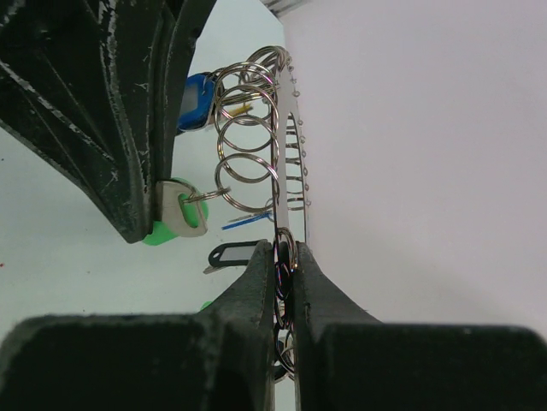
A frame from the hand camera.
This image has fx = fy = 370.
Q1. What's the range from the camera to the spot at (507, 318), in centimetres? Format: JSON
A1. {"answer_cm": 55.5}

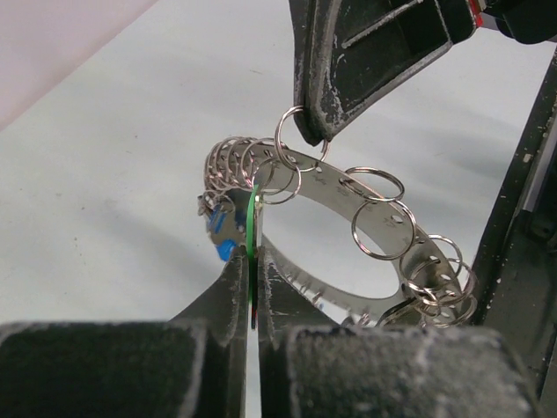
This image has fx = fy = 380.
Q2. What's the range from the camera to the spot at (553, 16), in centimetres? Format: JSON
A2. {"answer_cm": 22.9}

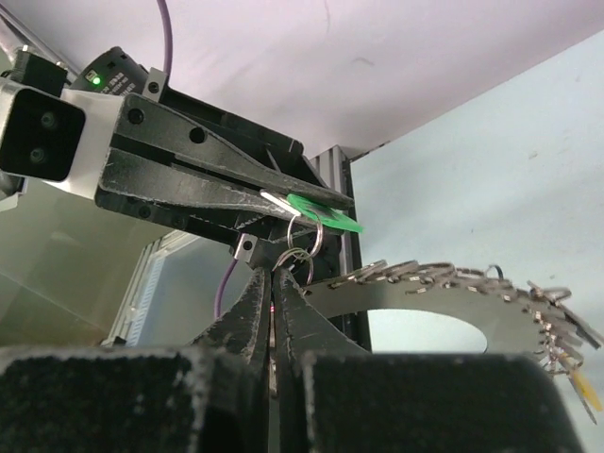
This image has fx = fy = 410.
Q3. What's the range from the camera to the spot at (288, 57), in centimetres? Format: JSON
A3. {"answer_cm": 66.9}

